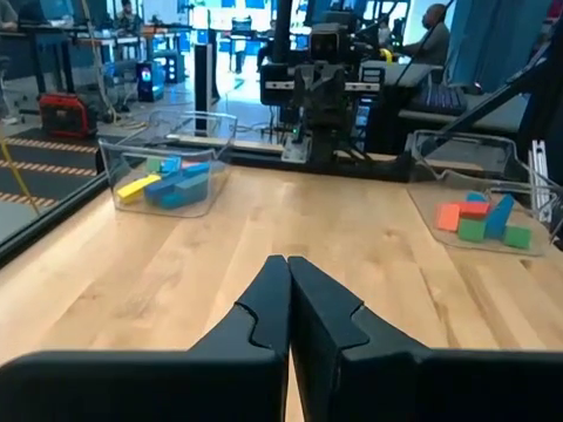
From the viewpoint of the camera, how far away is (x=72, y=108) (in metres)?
3.553

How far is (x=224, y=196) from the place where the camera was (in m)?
0.638

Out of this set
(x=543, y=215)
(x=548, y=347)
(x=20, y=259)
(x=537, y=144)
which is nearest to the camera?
(x=548, y=347)

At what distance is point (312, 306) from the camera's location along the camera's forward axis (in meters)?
0.076

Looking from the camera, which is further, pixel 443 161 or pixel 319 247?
pixel 443 161

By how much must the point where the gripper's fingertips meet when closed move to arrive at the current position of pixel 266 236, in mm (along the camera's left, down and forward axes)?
(22, 15, 421)

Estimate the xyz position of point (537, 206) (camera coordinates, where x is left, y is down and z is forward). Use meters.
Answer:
(-0.340, -0.005, 0.534)

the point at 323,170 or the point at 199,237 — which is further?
the point at 323,170

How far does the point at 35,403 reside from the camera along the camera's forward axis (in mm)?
34

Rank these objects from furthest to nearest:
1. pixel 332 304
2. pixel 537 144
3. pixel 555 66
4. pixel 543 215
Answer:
pixel 537 144, pixel 555 66, pixel 543 215, pixel 332 304

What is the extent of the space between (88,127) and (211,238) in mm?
3741

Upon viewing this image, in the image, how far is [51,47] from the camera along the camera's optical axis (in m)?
3.907

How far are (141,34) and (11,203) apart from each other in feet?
8.918

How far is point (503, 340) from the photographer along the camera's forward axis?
1.279 ft

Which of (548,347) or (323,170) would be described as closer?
(548,347)

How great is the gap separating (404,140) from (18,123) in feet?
14.123

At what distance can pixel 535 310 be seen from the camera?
0.438 m

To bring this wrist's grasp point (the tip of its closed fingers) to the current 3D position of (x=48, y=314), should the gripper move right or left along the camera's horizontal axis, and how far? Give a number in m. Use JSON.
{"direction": "left", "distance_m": 0.230}

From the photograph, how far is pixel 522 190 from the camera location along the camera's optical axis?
519 millimetres

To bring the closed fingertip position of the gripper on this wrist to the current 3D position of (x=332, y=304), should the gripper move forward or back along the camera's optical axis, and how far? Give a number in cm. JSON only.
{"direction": "back", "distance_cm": 3.4}

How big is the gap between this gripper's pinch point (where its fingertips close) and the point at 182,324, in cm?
28.7

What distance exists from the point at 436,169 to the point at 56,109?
12.978 feet

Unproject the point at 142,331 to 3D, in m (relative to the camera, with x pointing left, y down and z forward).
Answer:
(0.132, 0.114, 0.349)

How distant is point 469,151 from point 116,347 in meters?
0.710

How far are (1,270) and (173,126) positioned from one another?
0.458m

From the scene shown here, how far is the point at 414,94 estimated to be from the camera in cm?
112.1

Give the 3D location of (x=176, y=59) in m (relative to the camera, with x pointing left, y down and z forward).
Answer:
(1.275, -1.838, 4.513)
